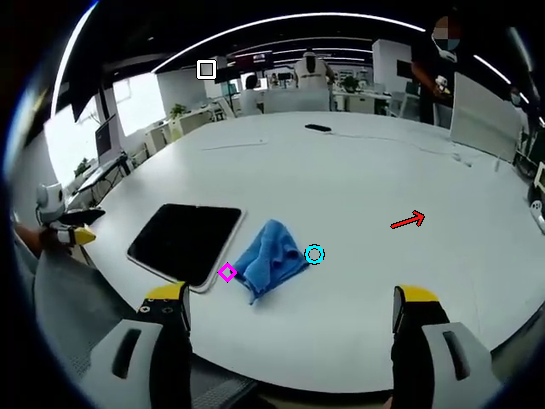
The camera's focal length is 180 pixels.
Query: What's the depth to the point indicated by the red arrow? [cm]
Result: 24.1 centimeters
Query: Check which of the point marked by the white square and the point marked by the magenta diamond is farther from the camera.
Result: the point marked by the white square
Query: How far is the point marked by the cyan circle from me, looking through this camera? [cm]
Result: 22.5 centimeters
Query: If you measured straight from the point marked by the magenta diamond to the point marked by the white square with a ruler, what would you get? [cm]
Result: 585.8 centimeters
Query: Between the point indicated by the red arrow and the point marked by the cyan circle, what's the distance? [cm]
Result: 20.8 centimeters
